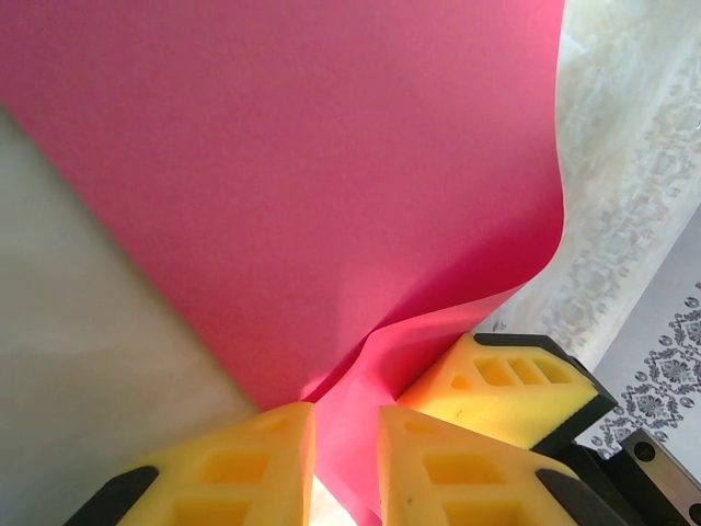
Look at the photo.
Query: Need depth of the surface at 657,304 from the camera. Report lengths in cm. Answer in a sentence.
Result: Seen from the camera, the surface at 657,304 lies at a depth of 56.8 cm.
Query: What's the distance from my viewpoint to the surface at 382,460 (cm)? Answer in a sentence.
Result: The surface at 382,460 sits 8.5 cm from the camera.
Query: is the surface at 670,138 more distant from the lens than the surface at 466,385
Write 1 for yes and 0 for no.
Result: 1
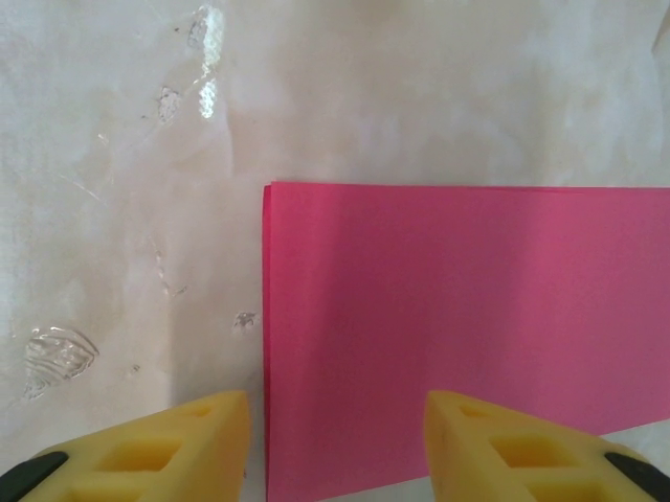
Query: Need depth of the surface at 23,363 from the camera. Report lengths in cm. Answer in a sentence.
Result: Seen from the camera, the surface at 23,363 lies at a depth of 9.0 cm.
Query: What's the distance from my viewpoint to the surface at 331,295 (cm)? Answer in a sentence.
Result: The surface at 331,295 sits 11.1 cm from the camera.
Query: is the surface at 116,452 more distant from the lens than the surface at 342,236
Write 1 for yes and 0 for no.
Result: 0
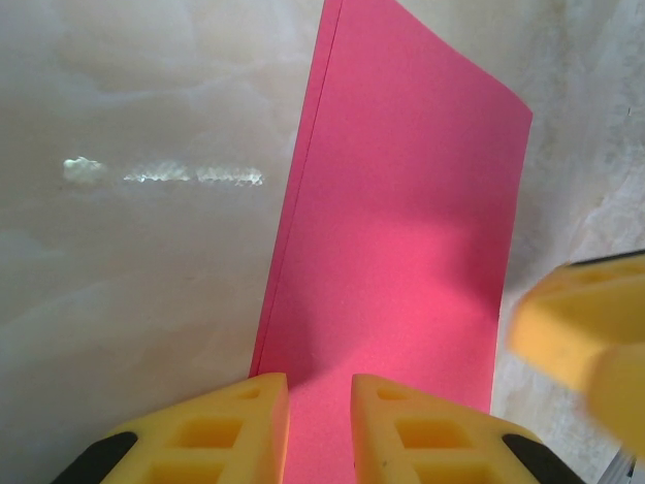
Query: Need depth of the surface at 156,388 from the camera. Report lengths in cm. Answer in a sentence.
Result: Seen from the camera, the surface at 156,388 lies at a depth of 7.4 cm.
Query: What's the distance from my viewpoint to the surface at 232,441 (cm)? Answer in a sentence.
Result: The surface at 232,441 sits 7.1 cm from the camera.
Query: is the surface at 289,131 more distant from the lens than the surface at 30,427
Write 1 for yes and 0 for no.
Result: 1
